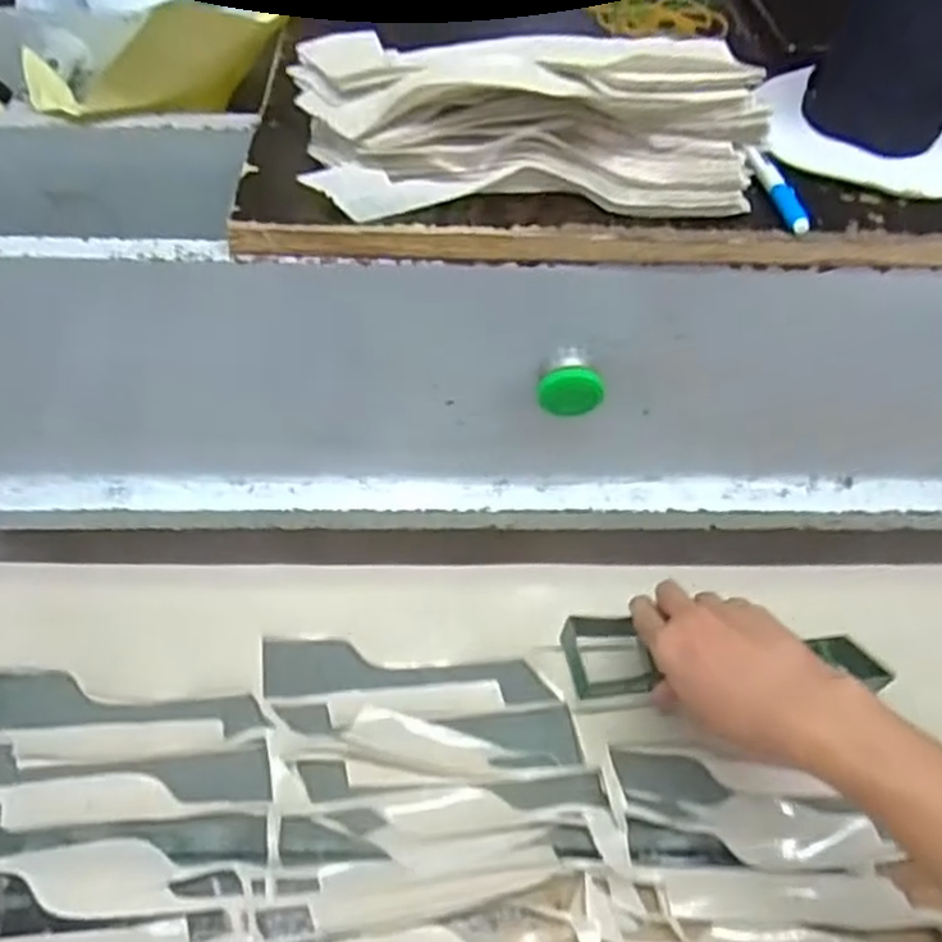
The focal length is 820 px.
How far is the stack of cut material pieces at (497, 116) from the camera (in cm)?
41.0
